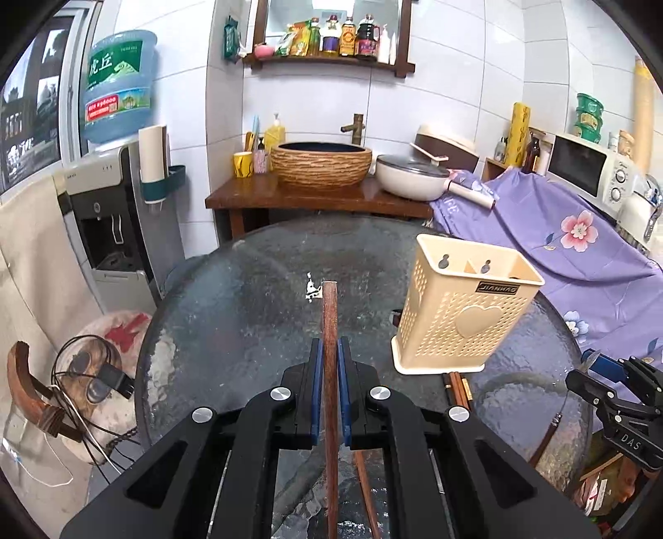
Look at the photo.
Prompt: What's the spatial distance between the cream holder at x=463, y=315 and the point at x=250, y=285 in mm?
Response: Approximately 330mm.

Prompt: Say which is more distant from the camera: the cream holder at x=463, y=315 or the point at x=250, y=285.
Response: The more distant is the point at x=250, y=285.

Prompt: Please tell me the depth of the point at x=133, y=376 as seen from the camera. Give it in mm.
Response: Depth: 336mm.

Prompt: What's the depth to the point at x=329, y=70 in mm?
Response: That's 878mm.

